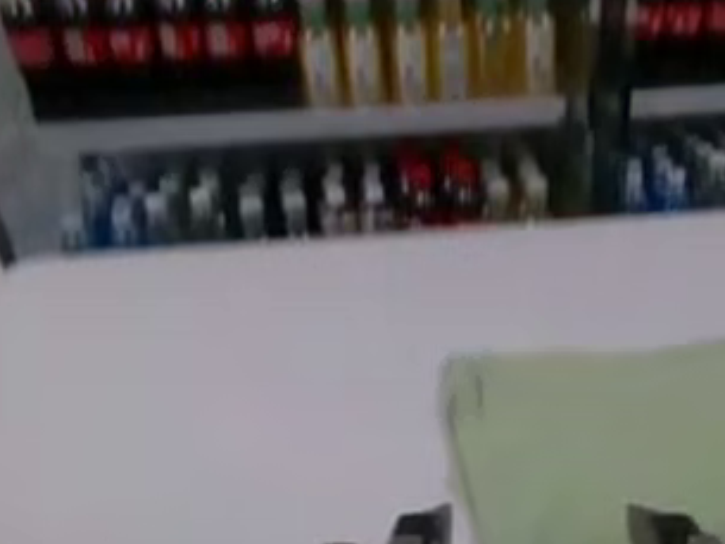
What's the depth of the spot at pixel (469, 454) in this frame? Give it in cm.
Approximately 42 cm.

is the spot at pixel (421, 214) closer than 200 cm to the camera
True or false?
True.

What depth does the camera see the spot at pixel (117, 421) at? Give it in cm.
Approximately 48 cm.

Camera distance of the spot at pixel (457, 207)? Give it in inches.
Approximately 56 in.

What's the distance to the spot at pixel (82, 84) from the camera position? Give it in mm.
Approximately 1366 mm.

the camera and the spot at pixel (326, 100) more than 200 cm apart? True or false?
False.

